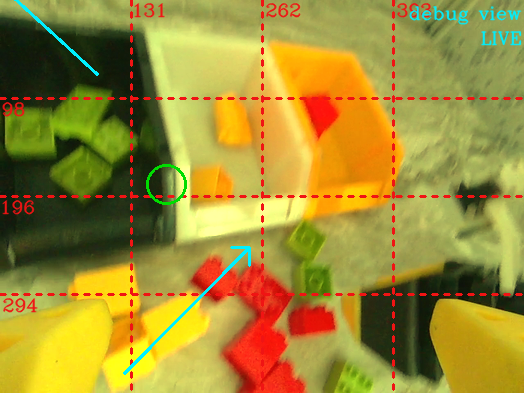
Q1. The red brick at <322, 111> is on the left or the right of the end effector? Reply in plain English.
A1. My answer: right.

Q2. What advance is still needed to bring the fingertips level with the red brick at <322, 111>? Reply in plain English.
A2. I'd say 273mm.

